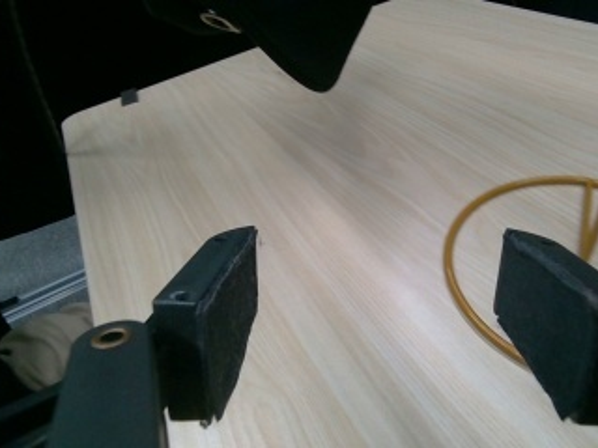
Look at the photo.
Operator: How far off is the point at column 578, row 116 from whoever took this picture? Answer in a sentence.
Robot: From the viewpoint of this photo, the point at column 578, row 116 is 12.6in away.
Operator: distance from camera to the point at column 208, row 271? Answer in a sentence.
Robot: The point at column 208, row 271 has a depth from the camera of 3.1in.
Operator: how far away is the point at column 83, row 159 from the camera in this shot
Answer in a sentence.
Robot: Looking through the camera, the point at column 83, row 159 is about 18.0in away.
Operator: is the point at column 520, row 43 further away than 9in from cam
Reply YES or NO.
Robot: YES.
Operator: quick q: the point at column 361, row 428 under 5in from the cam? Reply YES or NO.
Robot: NO.
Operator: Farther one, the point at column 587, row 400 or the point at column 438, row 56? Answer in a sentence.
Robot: Of the point at column 587, row 400 and the point at column 438, row 56, the one farther from the camera is the point at column 438, row 56.
